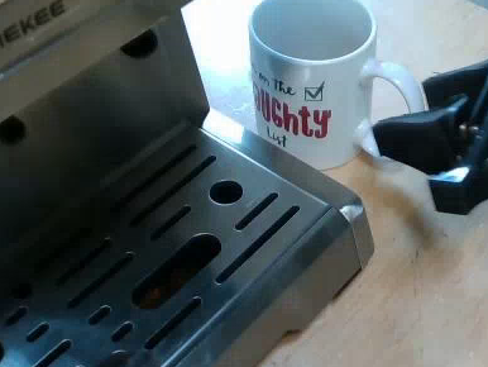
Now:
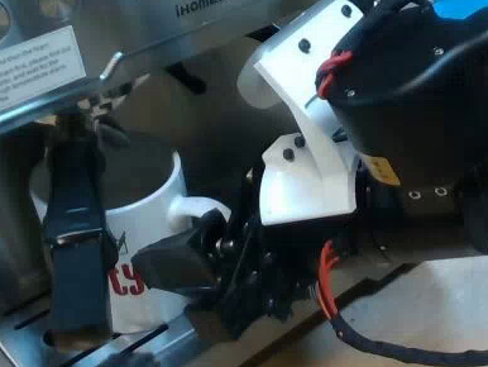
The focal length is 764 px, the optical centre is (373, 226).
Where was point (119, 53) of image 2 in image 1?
out of view
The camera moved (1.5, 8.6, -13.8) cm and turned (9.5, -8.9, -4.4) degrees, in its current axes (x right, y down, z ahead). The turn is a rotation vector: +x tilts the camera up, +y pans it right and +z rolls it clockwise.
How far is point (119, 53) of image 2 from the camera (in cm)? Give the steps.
Match in image 1: out of view, so can't triangulate
Depth by eye: about 34.4 cm
